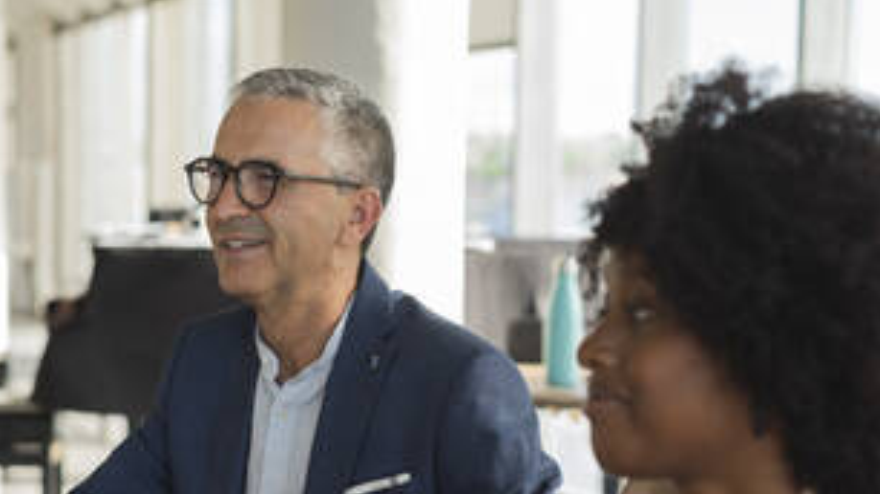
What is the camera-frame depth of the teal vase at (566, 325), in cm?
411.3
